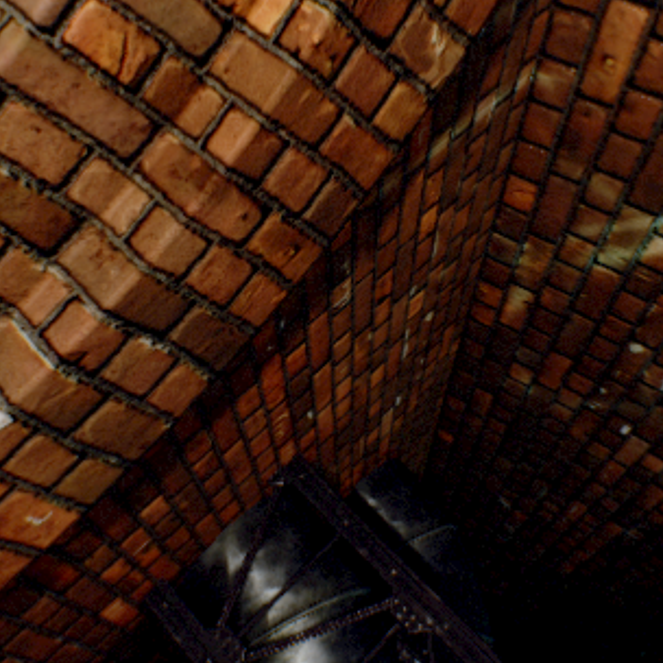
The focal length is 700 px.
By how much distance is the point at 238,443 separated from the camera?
2118 mm

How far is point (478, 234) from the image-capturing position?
8.21 ft

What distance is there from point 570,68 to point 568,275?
86 cm

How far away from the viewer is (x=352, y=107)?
3.84 ft

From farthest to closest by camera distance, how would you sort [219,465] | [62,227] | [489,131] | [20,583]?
[219,465], [489,131], [20,583], [62,227]

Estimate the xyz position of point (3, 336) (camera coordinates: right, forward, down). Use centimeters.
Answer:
(-51, 110, 1)

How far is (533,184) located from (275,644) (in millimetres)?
1697

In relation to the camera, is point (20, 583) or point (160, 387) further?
point (20, 583)

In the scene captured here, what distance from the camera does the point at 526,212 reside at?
7.81 feet

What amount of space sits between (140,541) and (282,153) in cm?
137

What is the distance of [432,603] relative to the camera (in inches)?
92.0

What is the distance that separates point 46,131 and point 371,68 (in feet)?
1.72

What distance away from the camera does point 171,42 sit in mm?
990

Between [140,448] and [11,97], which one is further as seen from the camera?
[140,448]

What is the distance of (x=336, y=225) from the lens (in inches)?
54.0

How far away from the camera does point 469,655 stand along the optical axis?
2.25m

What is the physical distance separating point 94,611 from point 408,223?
148 centimetres

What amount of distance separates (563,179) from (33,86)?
1.71 m

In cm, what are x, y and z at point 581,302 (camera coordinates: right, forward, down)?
(93, 258, -12)

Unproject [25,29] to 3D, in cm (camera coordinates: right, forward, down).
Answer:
(-38, 85, -38)

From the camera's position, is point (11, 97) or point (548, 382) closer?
point (11, 97)

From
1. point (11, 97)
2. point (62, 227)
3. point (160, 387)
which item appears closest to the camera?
point (11, 97)

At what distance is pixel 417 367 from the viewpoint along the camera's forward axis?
10.0 feet
